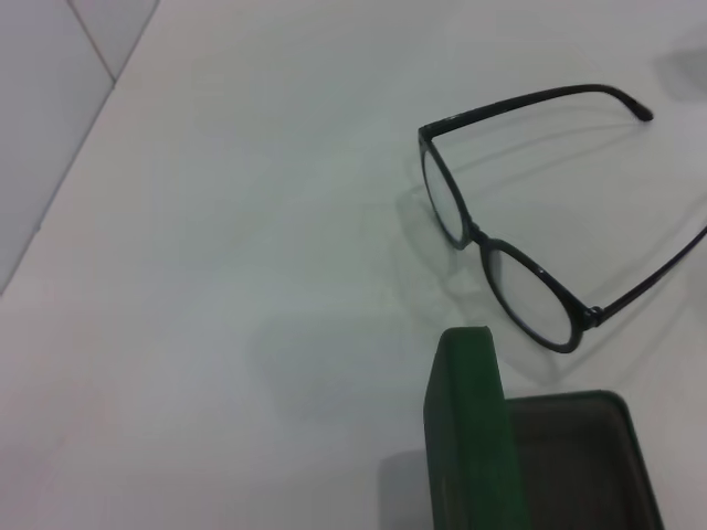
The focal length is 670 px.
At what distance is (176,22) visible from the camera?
538 millimetres

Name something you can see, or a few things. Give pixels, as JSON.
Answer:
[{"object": "glasses", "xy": [504, 269]}, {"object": "lid", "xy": [464, 432]}]

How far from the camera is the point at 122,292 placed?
0.391 m

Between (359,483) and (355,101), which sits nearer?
(359,483)

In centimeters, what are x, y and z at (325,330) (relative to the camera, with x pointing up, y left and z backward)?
(-3.3, 1.1, -35.3)

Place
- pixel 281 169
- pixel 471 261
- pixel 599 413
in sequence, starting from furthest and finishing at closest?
1. pixel 281 169
2. pixel 471 261
3. pixel 599 413

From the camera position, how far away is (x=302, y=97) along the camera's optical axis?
0.463 m

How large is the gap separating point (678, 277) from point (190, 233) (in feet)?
0.884

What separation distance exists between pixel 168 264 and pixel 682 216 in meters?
0.284

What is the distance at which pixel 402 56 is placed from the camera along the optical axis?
470 mm

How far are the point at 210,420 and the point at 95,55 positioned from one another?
0.922 ft

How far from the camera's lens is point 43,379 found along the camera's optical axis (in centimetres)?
36.5

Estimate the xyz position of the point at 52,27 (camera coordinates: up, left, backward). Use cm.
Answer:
(15.0, 18.2, -42.3)

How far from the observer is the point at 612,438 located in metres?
0.287

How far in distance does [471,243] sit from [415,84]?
5.49 inches

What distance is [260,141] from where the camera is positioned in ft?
1.459

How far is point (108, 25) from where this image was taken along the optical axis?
483 mm

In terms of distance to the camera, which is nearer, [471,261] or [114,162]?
[471,261]
